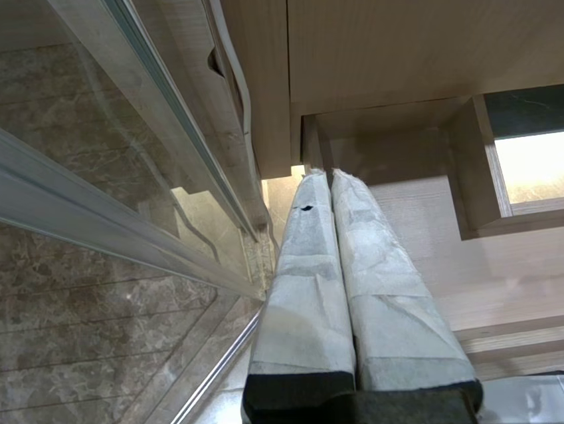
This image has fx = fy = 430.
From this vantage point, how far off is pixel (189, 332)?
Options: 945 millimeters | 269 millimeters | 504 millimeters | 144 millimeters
945 millimeters
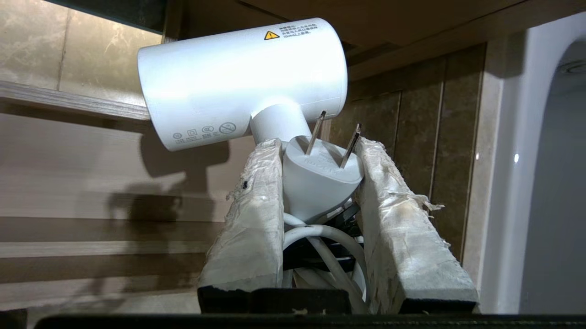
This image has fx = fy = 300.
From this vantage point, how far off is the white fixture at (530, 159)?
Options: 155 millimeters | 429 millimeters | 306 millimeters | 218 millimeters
429 millimeters
